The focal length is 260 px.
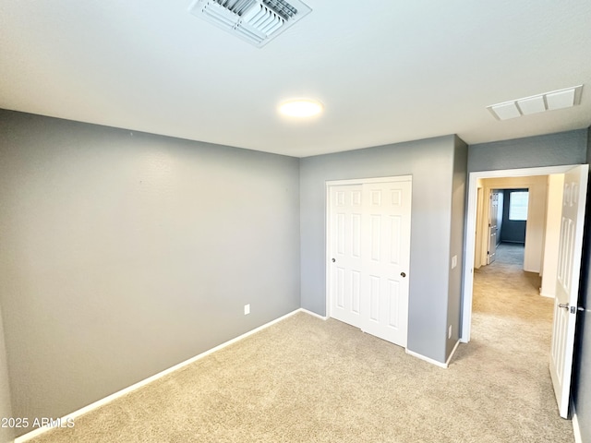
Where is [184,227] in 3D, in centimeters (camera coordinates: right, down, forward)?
(-116, 6, 270)

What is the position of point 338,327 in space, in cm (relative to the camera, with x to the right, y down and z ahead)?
(60, 148, 361)

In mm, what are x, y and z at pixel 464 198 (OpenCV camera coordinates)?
(1951, -260, 2977)

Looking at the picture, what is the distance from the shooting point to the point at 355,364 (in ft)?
9.11

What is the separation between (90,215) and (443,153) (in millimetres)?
3265

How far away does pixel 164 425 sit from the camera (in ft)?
6.64

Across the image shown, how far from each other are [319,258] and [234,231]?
1374mm

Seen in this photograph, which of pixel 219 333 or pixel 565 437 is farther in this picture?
pixel 219 333

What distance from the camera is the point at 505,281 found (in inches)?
218

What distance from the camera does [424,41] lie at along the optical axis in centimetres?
104

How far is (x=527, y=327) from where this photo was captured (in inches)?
141

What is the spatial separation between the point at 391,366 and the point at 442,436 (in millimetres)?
818

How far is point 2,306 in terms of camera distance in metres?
1.80

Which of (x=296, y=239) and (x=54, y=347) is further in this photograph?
(x=296, y=239)

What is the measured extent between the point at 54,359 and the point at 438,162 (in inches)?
148

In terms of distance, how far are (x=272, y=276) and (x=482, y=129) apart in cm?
288

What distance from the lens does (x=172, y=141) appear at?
2576 mm

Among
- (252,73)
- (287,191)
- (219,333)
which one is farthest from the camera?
(287,191)

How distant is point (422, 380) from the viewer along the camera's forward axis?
2.51m

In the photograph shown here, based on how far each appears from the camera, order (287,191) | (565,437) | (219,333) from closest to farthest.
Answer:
(565,437)
(219,333)
(287,191)

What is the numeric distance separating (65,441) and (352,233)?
330 centimetres

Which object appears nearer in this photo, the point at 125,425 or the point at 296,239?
the point at 125,425

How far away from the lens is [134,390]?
2.39 metres
